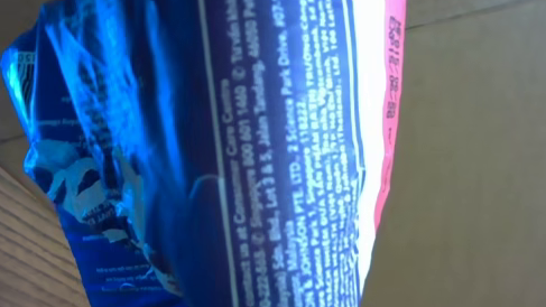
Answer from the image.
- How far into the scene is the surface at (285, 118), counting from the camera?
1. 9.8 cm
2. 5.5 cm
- 2
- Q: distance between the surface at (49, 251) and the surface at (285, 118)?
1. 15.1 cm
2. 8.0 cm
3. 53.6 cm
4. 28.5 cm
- 4
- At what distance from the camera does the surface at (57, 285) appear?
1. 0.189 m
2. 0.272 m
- 2
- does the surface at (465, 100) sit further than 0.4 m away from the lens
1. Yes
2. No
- 2
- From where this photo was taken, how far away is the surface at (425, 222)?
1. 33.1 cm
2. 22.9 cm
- 1
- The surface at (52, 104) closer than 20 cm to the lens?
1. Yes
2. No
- 1
